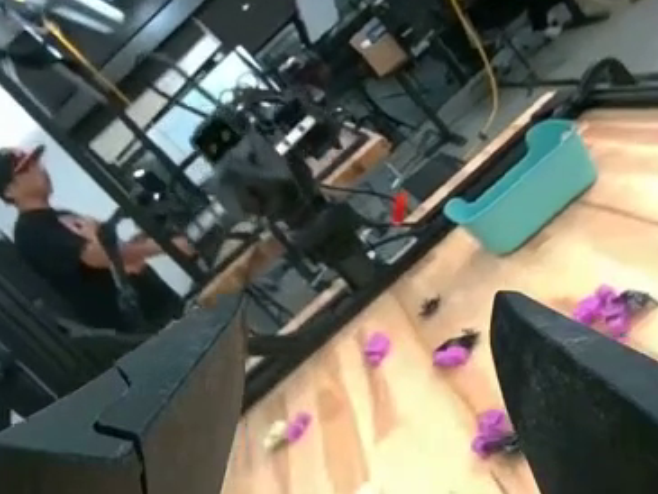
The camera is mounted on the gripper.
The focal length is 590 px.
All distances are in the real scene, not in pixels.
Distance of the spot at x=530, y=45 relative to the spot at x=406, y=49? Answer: 106.3 cm
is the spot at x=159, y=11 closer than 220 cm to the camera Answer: No
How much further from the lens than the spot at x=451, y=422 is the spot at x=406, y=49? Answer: 367.6 cm
